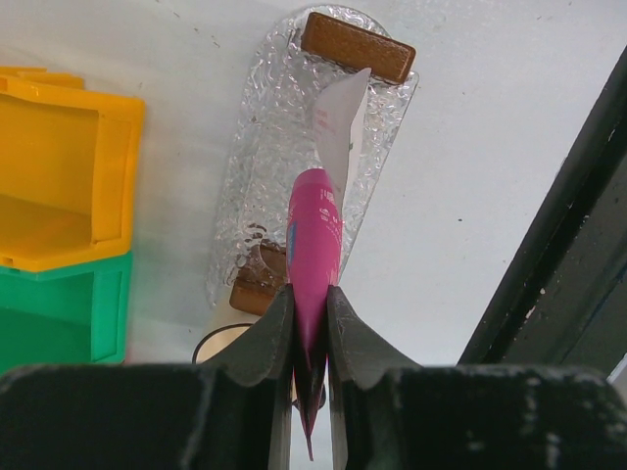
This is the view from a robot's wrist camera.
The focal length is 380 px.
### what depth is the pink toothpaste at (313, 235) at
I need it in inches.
6.1 in.

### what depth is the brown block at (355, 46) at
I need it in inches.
7.6 in.

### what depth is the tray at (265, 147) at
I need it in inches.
11.7 in.

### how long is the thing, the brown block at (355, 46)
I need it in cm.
5.8 cm.

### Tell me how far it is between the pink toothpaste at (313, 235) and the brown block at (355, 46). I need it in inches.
4.2 in.

